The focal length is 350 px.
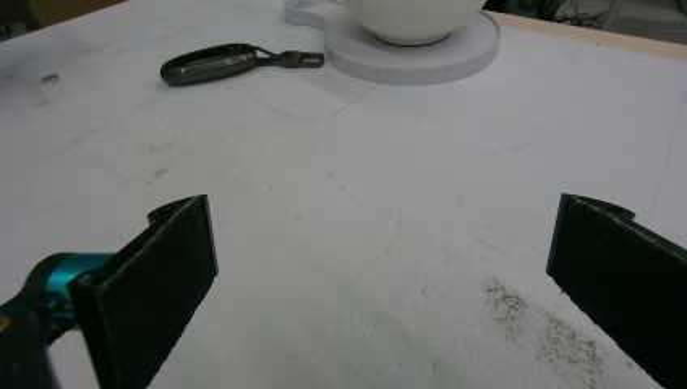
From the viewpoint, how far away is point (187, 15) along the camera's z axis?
1.519 ft

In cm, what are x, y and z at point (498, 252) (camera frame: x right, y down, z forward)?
(7.6, 2.7, 17.0)

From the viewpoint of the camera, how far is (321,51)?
0.346 metres

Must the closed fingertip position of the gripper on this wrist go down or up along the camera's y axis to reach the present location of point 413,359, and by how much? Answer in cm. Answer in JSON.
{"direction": "down", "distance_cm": 5.7}

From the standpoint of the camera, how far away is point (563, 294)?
0.152 meters

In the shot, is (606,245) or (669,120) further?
(669,120)

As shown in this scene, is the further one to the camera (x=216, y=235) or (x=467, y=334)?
(x=216, y=235)

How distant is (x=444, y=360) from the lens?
0.450 feet

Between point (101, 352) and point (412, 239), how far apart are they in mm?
144

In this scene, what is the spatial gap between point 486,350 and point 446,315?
20 millimetres

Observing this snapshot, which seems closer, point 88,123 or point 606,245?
point 606,245

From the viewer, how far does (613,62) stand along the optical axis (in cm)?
28.3

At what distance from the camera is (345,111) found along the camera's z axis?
0.877 ft

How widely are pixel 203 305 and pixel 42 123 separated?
0.258 metres

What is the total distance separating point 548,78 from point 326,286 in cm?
24.3

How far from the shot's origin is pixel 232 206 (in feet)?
0.677

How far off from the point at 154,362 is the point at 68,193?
21.9 cm

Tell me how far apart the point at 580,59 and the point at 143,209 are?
1.154 feet

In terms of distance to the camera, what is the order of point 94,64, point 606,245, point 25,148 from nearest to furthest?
point 606,245 < point 25,148 < point 94,64

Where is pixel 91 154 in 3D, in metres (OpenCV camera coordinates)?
(-0.185, -0.030, 0.258)

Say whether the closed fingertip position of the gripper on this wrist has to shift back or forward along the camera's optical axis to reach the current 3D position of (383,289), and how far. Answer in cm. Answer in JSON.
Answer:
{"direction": "forward", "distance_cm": 4.9}

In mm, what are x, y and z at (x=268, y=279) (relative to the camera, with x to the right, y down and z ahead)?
(-36, 41, 170)

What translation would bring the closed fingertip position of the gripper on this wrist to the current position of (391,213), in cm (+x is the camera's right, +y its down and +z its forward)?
(1.8, 0.1, 8.0)

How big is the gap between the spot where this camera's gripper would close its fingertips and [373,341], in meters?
0.061

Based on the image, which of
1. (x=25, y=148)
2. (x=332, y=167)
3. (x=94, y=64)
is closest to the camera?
(x=332, y=167)

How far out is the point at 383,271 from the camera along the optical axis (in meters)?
0.168

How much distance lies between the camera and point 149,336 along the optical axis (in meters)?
0.065
